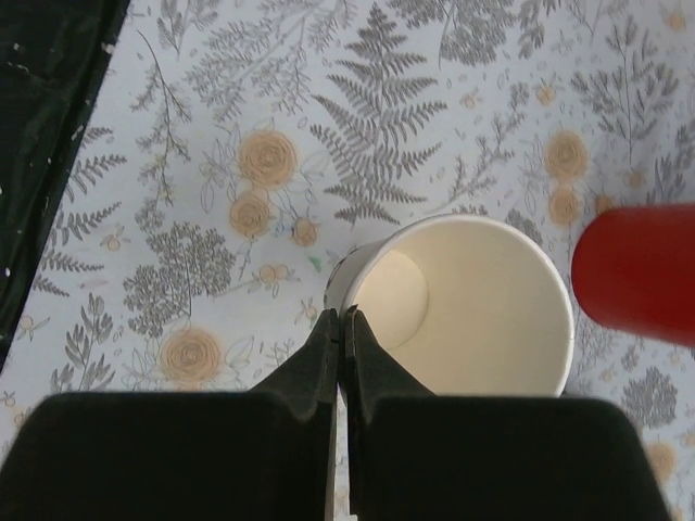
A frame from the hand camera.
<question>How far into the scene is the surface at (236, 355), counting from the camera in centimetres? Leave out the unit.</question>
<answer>29.9</answer>
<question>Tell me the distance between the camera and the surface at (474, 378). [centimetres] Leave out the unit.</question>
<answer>18.2</answer>
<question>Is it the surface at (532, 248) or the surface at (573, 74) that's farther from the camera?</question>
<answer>surface at (573, 74)</answer>
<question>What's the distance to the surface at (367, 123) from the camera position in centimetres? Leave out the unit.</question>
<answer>30.9</answer>
